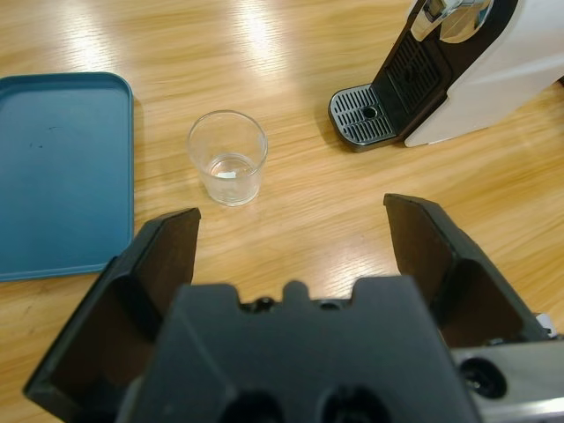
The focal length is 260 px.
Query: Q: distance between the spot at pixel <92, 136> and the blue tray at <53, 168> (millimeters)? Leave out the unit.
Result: 55
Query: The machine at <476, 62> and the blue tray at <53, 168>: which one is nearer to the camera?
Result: machine
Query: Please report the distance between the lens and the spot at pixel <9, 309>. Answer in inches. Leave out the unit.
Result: 9.6
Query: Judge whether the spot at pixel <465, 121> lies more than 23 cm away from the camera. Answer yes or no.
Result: Yes.
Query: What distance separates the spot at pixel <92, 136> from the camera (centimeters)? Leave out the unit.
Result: 29.8
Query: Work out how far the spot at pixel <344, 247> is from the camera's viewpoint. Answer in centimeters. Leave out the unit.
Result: 31.8
